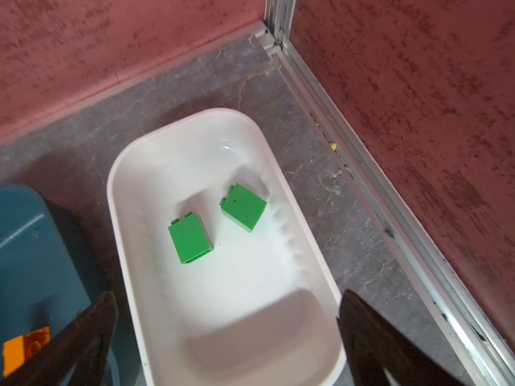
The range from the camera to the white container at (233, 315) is 239 millimeters.
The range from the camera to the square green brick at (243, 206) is 240 millimeters.
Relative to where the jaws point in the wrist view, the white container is 142 millimeters down.
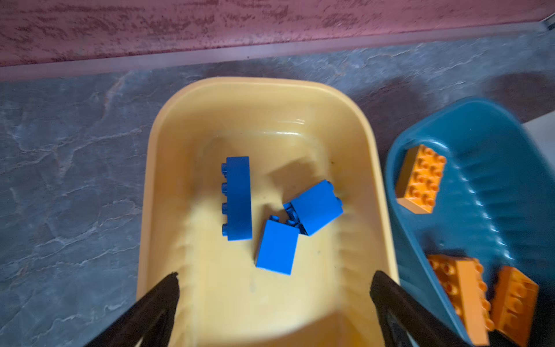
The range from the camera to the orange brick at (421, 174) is 203 millimeters.
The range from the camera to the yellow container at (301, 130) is 205 millimeters.
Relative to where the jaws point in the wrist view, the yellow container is 32 millimeters up.
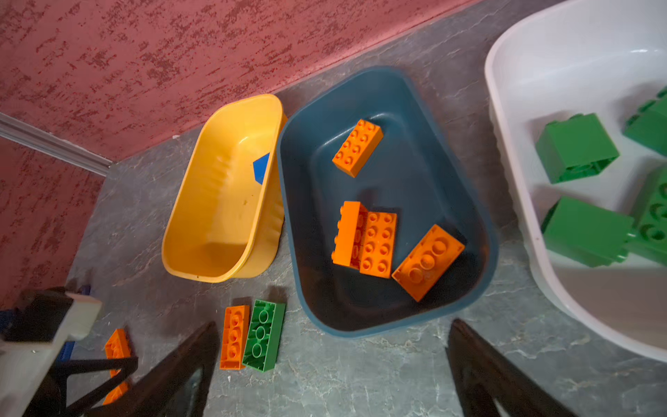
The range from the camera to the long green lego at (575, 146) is 184 millimeters.
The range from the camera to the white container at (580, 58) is 222 millimeters.
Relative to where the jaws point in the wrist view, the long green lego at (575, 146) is 41 millimeters up.
